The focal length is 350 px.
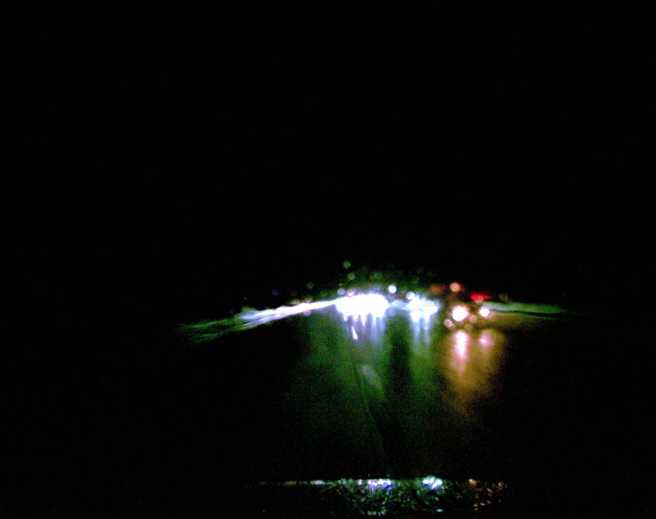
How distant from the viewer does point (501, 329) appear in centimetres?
1592

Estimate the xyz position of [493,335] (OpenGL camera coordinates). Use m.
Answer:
(6.73, -3.06, -13.79)

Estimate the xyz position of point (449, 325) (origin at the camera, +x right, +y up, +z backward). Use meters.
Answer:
(6.84, -3.65, -19.04)

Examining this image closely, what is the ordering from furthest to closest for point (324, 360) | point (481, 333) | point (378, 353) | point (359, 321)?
1. point (359, 321)
2. point (481, 333)
3. point (378, 353)
4. point (324, 360)

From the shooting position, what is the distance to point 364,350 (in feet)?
35.8

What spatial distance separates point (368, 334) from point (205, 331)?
7719 millimetres

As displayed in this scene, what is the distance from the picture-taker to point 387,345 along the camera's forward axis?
11862 millimetres

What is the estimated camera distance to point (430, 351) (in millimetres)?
10268

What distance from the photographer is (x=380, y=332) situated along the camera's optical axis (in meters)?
16.2

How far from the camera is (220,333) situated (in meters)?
11.9

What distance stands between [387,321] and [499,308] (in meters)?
11.5

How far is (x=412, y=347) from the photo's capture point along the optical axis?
11.1 meters

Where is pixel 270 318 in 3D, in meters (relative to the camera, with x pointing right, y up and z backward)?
(-3.48, -3.57, -20.80)

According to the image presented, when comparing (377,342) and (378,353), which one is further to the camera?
(377,342)

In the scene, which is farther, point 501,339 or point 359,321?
point 359,321

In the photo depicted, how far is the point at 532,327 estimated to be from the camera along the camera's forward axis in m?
16.6

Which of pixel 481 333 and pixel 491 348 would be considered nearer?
pixel 491 348

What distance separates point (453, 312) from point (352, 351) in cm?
1058

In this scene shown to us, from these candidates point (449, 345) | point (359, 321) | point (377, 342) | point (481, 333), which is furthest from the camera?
point (359, 321)

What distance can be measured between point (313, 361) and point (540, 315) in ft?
64.1

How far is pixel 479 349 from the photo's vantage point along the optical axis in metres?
10.4

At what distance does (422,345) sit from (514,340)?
3482 mm

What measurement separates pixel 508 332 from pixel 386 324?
776 centimetres
